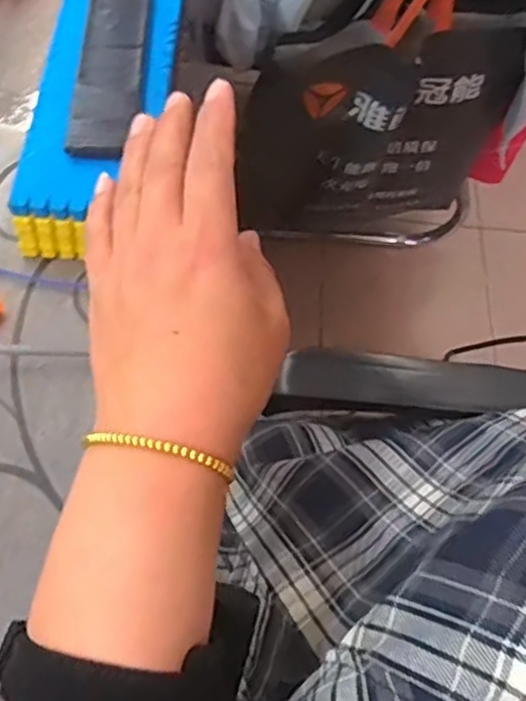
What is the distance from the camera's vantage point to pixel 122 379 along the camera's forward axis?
26.8 cm

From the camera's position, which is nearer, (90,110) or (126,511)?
(126,511)

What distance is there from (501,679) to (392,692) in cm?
3.9

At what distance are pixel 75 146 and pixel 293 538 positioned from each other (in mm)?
256

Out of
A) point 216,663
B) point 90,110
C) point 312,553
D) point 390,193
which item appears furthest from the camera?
point 390,193

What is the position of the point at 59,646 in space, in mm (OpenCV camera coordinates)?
(-67, 97, 234)

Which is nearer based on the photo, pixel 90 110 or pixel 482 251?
pixel 90 110

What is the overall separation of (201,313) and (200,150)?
0.077 m

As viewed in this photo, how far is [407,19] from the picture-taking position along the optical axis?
71.7 cm

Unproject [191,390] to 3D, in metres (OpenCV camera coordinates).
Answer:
(-0.027, 0.015, 0.258)

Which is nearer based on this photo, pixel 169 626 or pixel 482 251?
pixel 169 626

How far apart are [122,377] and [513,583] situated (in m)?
0.154

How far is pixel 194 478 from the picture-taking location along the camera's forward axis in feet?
0.819

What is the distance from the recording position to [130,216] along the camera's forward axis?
295 mm

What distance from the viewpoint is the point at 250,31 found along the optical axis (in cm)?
68.3

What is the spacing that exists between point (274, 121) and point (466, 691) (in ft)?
3.311

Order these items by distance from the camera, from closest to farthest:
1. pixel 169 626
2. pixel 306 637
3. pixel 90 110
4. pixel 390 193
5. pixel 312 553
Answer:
pixel 169 626 < pixel 306 637 < pixel 312 553 < pixel 90 110 < pixel 390 193

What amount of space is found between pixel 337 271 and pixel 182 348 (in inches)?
37.54

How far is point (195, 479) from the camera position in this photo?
0.250 meters

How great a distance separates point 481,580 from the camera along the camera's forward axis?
0.727 feet

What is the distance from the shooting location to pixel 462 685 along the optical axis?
8.34 inches

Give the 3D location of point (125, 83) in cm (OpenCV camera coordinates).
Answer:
(-8.7, -16.9, 41.5)

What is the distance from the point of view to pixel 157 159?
30.2 cm
